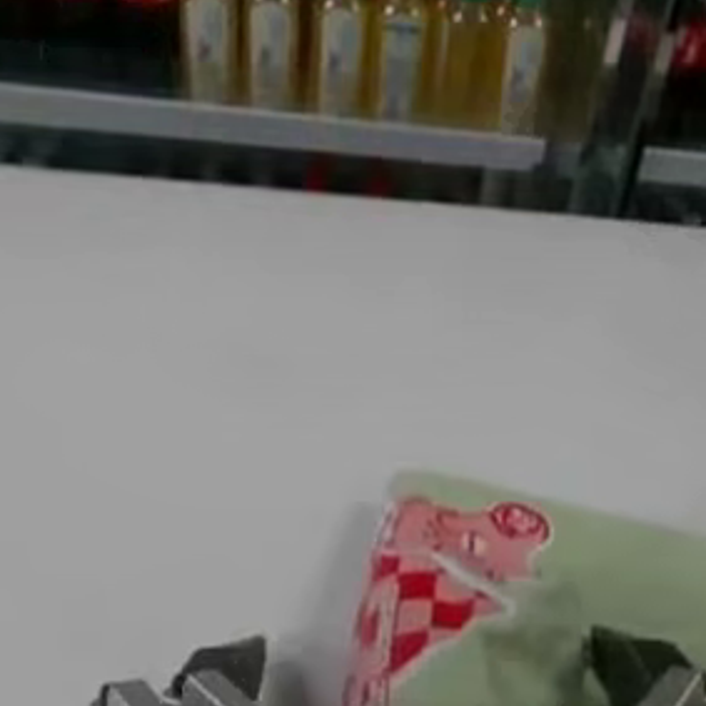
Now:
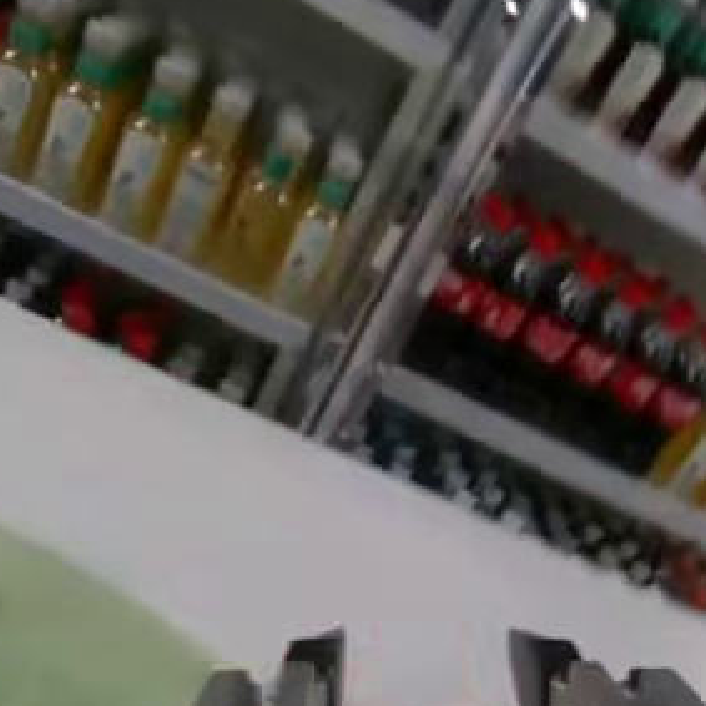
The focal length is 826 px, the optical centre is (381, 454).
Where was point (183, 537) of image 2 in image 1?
[700, 345]
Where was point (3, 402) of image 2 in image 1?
[492, 287]
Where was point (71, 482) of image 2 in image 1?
[594, 331]
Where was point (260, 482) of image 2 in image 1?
[700, 282]
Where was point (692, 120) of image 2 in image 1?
out of view
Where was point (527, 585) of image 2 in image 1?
out of view
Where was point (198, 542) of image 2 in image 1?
out of view
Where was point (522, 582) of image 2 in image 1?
out of view
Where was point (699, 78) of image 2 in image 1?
out of view
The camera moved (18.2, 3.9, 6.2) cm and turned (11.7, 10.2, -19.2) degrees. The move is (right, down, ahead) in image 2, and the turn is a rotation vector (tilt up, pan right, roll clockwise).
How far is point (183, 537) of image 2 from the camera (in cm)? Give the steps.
In image 1: (700, 345)
Lens distortion: small
With the camera's turn undone = (700, 345) rotated by (-11.7, -10.2, 19.2) degrees = (533, 595)
Shift in x = 533 - 183 = 350 px
Pixels from centre = 533 - 381 = 152 px
Depth = (focal length * move right - pixels from centre * move ahead) / shift = (826 * 18.2 - 152 * 6.2) / 350 = (15033.2 - 942.4) / 350 = 14090.8 / 350 = 40.3 cm
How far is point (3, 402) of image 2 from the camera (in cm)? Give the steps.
In image 1: (492, 287)
Lens distortion: small
With the camera's turn undone = (492, 287) rotated by (-11.7, -10.2, 19.2) degrees = (365, 476)
Shift in x = 365 - 3 = 362 px
Pixels from centre = 365 - 381 = -16 px
Depth = (focal length * move right - pixels from centre * move ahead) / shift = (826 * 18.2 - (-16) * 6.2) / 362 = (15033.2 - (-99.2)) / 362 = 15132.4 / 362 = 41.8 cm
